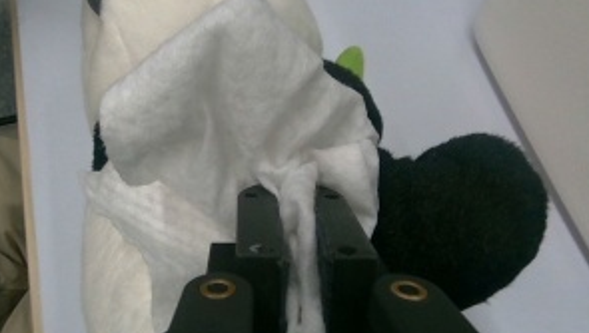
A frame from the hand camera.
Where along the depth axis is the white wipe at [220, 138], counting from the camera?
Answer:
Approx. 11.2 cm
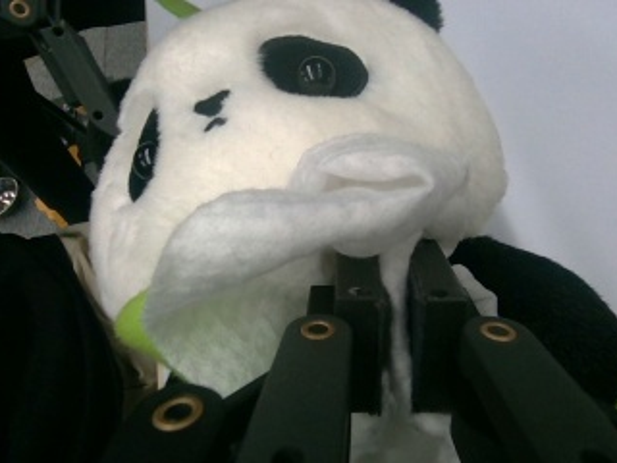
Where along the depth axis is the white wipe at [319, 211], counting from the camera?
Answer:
Approx. 8.3 cm
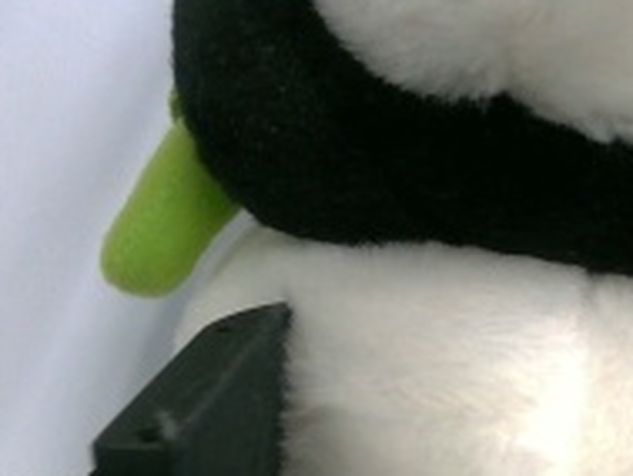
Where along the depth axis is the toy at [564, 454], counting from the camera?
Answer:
Approx. 9.9 cm
